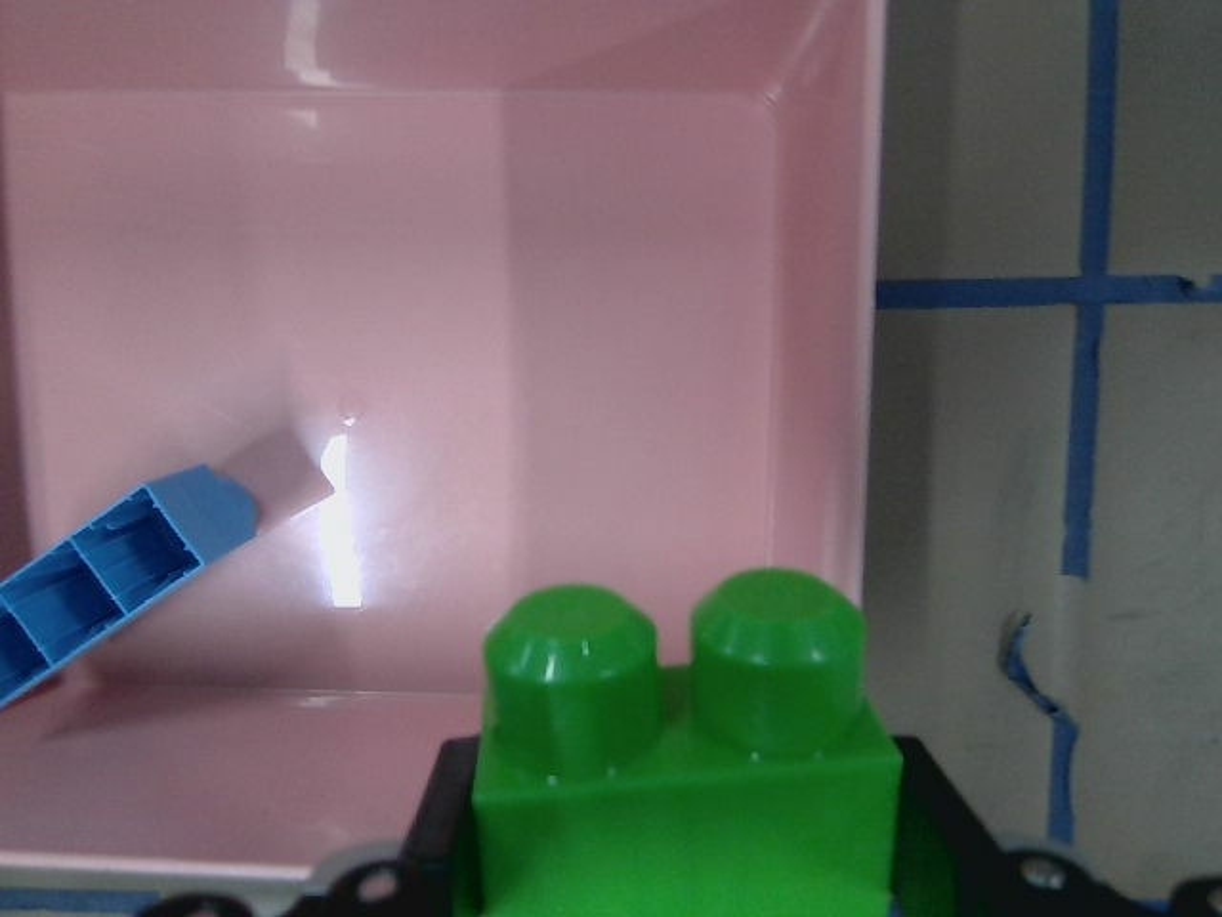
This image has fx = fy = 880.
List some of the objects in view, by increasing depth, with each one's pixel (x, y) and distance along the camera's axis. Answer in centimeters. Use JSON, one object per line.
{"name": "blue tape", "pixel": [1102, 37], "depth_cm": 30.3}
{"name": "blue toy block", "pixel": [163, 533], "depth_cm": 31.2}
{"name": "blue tape", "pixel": [1096, 289], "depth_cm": 31.4}
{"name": "pink plastic bin", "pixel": [543, 291], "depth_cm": 31.7}
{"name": "blue tape", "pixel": [1079, 472], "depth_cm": 32.3}
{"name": "blue tape", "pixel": [1060, 818], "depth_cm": 34.0}

